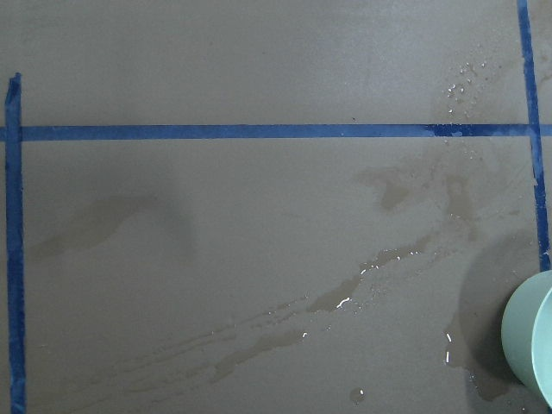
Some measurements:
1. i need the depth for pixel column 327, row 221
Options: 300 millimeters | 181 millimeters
300 millimeters
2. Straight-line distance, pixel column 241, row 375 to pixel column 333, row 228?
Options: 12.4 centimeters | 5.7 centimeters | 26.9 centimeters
12.4 centimeters
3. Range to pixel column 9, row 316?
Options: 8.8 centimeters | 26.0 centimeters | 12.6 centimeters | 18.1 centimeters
26.0 centimeters
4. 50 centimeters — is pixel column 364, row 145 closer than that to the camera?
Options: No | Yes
Yes
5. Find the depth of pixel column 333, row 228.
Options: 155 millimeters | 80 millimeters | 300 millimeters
300 millimeters
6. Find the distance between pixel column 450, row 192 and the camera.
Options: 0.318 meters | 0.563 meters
0.318 meters
